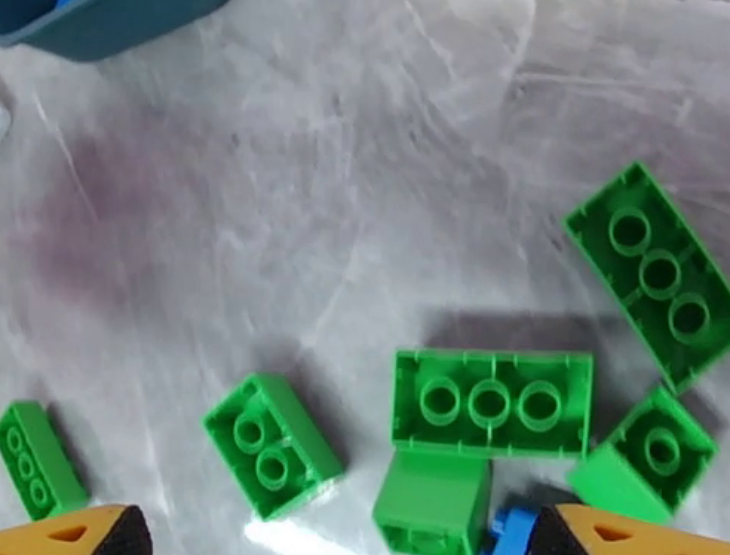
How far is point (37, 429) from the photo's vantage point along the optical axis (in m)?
0.28

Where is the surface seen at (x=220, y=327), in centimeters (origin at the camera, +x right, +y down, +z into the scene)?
(-6.0, 2.1, 25.8)

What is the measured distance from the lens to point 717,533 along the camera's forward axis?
16.9cm

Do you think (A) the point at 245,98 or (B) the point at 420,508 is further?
(A) the point at 245,98

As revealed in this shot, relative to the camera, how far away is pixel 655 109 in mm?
193

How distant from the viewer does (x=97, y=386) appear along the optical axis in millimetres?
286

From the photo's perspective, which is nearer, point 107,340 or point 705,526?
point 705,526

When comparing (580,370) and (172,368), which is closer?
(580,370)

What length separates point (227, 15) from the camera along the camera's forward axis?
27.5 cm

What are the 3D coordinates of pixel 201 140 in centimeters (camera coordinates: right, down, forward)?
(-7.4, -6.1, 27.3)

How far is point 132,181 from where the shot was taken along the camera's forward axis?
0.949 feet

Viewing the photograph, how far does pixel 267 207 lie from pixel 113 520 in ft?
0.60

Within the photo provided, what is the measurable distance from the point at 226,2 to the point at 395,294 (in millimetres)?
164

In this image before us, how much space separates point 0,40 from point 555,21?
0.841ft

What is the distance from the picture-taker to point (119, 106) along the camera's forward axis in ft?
0.99

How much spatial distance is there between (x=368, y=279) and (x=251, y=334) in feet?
0.18

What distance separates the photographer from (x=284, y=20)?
0.26 m

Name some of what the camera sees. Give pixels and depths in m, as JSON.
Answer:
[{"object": "legos", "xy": [273, 465], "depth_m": 0.222}]
